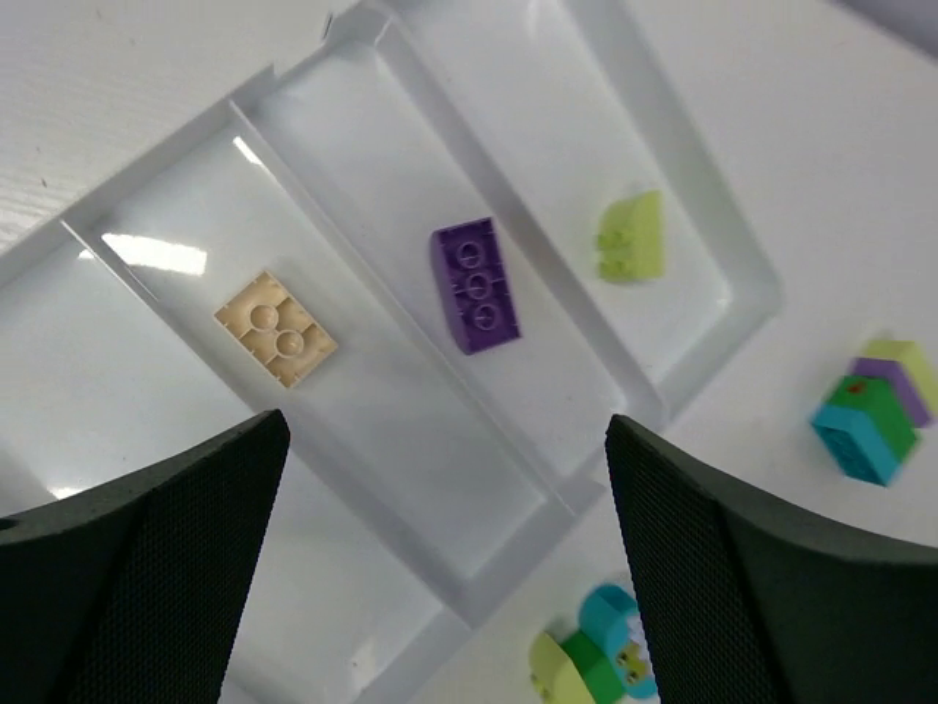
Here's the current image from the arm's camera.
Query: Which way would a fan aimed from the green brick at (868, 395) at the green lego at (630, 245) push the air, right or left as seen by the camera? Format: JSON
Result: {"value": "left"}
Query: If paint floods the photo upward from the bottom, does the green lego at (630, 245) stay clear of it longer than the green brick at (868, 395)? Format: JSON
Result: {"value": "yes"}
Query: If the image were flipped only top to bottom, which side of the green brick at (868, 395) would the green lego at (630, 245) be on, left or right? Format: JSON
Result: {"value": "left"}
